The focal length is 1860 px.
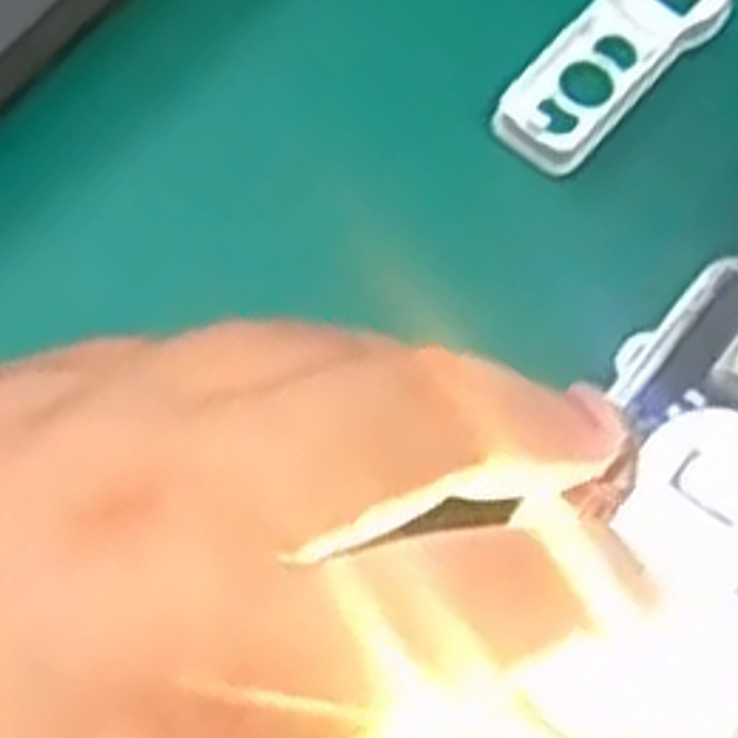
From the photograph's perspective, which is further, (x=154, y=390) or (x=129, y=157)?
(x=129, y=157)

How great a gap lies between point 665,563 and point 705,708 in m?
0.023

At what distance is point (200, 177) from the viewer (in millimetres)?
352

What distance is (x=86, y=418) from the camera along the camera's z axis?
0.819 feet

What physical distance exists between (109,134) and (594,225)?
94mm

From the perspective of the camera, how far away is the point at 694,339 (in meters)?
0.310

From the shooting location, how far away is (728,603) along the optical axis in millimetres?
294

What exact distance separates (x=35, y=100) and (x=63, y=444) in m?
0.126

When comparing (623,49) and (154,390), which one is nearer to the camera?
(154,390)

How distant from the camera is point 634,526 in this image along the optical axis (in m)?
0.296

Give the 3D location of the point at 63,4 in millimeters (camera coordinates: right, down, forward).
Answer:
(-56, -67, 339)

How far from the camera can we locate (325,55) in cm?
36.0

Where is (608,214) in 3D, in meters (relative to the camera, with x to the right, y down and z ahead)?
(0.045, -0.029, 0.348)

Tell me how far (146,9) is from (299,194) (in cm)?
5.0

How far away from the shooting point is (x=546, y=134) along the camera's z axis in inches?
13.61

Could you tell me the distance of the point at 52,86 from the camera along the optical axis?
14.06 inches

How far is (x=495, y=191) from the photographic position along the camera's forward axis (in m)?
0.351

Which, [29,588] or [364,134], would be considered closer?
[29,588]

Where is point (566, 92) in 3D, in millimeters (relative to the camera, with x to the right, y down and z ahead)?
(38, -53, 356)

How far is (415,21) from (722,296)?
0.091 m
